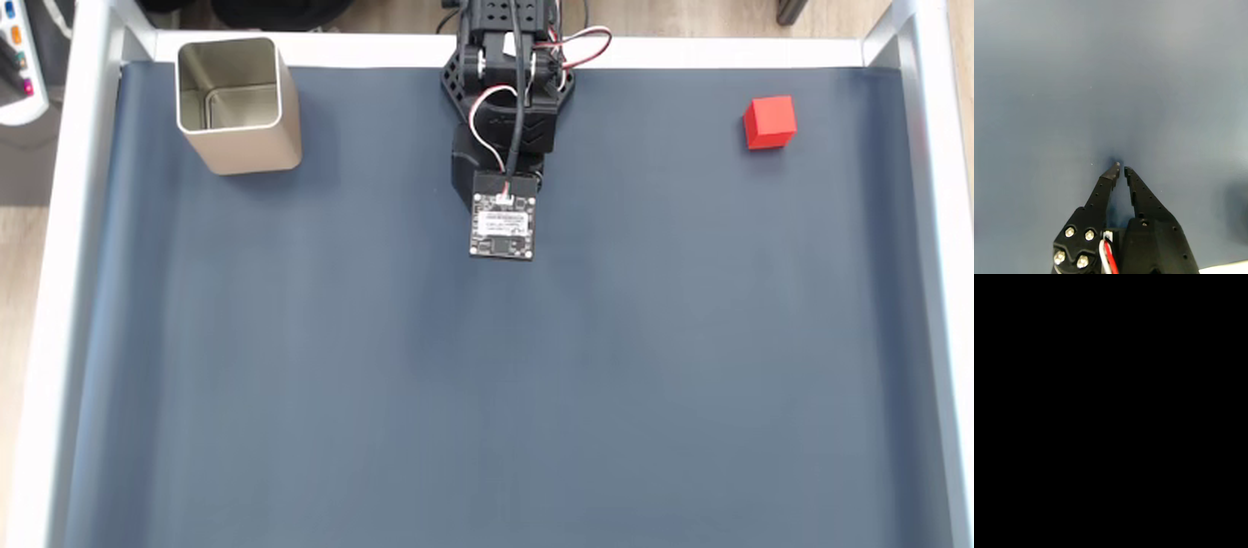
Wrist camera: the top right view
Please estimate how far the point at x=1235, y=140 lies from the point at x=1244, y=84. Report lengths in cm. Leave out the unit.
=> 6.2
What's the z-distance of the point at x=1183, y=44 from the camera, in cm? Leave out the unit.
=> 14.5
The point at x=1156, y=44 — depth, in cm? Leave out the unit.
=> 14.5
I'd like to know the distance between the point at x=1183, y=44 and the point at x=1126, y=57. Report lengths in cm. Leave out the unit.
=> 6.2
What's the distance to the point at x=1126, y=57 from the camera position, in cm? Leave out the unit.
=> 14.6
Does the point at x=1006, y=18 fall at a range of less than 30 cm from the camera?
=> Yes.
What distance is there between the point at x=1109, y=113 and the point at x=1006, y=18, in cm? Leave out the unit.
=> 14.5
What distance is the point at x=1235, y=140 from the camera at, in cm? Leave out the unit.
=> 15.0
